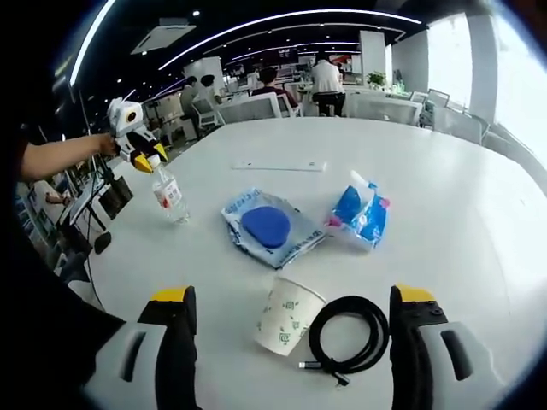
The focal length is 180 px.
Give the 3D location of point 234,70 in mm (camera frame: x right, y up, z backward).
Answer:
(-1166, 2995, -2964)

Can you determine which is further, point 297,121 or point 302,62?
point 302,62

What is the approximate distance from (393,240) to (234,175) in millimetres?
465

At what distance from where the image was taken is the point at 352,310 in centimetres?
20.8

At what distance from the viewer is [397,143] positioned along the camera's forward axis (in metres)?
0.59

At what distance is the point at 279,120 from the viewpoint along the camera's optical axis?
37.24 inches

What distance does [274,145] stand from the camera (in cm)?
66.5

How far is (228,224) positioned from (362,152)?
472 millimetres

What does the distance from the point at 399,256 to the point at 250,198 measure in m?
0.33

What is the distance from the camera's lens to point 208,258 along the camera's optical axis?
0.32 m

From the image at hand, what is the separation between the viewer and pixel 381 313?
192 mm

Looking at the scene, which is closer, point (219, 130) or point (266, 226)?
point (266, 226)

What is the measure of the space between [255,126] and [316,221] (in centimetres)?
78.7

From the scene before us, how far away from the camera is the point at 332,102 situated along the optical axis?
2.25 meters

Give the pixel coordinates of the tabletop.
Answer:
(444,189)

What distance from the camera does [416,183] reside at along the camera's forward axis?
40.0 centimetres

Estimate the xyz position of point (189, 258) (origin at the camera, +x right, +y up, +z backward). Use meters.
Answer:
(-0.203, -0.103, -0.321)

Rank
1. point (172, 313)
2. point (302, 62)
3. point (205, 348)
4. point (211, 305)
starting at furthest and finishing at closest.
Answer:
1. point (302, 62)
2. point (211, 305)
3. point (205, 348)
4. point (172, 313)
